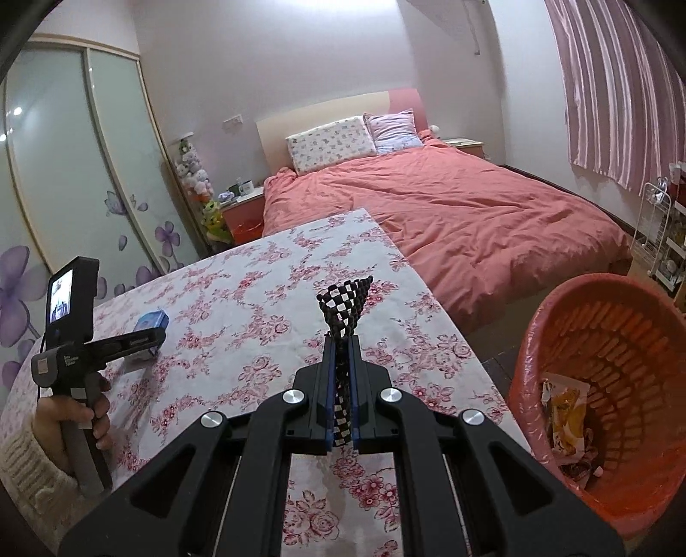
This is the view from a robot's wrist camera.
Q: Pick the farther one: the salmon cover at (450, 206) or the orange plastic basket at (558, 317).
A: The salmon cover.
Q: How far back from the lens is the point at (168, 124)? Write numbers in words.
A: One thousand six hundred fifty-nine millimetres.
Q: How far off is the point at (136, 273) from whoever took this picture? Write numbers in words.
A: One thousand two hundred eighty-one millimetres.
Q: Of the two, the point at (262, 497) and the point at (400, 224), which one is farther back?
A: The point at (400, 224).
Q: How far is the point at (309, 139) from me, looking through this camera? Write numbers in words.
A: One thousand eight hundred seventy-one millimetres.
Q: I'm wondering how far the orange plastic basket at (558, 317) is from the salmon cover at (450, 206). Write numbers in words.
A: Eight hundred sixty-three millimetres.
Q: Using depth, how far is the point at (262, 497) from the point at (190, 411)? Write numbers in words.
A: One hundred ninety-seven millimetres.
